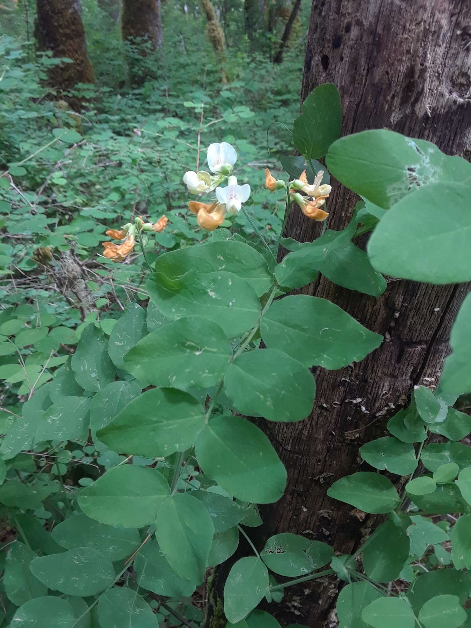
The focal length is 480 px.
<question>Compute the depth of the green leaflet seen at column 316, row 332 in camera coordinates. Give it in mm.</question>
<answer>191 millimetres</answer>
<question>Of the flower cluster seen at column 212, row 183 and pixel column 320, row 268, which sits deeper in the scene?</question>
<answer>the flower cluster seen at column 212, row 183</answer>
<question>whats closer to the camera pixel column 331, row 31 or pixel column 369, row 392</question>
<answer>pixel column 331, row 31</answer>
<question>Next, the distance between the flower cluster seen at column 212, row 183 and the white pea flower seen at column 233, row 195. Give it in mm.</question>
<answer>18 millimetres</answer>
<question>What's the range from the camera to the white pea flower seen at column 233, row 195 in mm?</question>
<answer>239 millimetres</answer>
